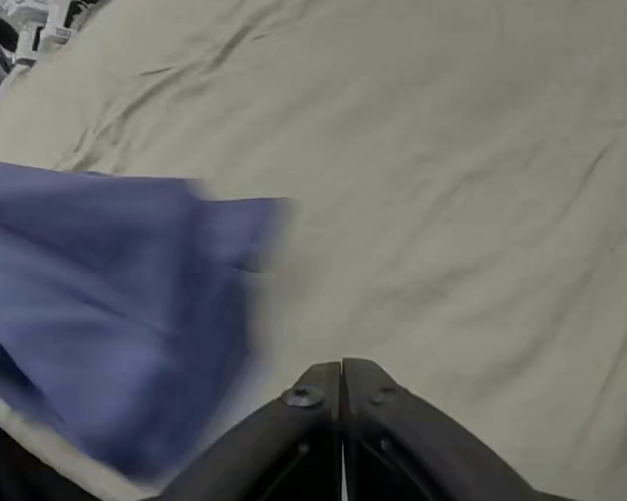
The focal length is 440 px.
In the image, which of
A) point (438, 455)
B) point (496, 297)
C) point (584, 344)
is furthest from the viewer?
point (496, 297)

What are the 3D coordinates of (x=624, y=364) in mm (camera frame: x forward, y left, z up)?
(131, -111, -47)

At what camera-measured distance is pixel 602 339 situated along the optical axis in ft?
0.46

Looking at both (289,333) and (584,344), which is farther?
(289,333)

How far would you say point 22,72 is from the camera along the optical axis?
0.91m

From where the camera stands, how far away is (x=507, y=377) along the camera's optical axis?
0.499 feet

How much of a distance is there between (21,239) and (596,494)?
0.954 ft

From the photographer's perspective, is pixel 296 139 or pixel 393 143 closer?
pixel 393 143

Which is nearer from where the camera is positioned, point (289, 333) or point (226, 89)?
point (289, 333)

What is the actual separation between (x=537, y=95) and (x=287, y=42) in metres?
0.21

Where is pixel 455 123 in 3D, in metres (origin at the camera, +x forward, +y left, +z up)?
(0.215, -0.075, 0.066)

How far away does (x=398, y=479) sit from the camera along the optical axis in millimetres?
75

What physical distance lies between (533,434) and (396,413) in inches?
3.59

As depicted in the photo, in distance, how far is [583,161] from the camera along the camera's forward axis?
0.17m

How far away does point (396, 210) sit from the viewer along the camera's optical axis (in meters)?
0.21

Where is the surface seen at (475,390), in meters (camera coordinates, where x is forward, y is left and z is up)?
(0.156, -0.060, -0.055)

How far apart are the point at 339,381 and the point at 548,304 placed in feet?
0.34

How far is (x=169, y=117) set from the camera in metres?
0.36

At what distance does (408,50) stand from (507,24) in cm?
6.7

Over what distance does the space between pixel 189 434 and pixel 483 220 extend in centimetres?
17.1

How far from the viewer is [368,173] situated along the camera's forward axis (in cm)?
22.9

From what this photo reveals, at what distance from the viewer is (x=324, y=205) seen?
0.764 feet

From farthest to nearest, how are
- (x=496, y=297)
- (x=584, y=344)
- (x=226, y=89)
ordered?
(x=226, y=89) > (x=496, y=297) > (x=584, y=344)
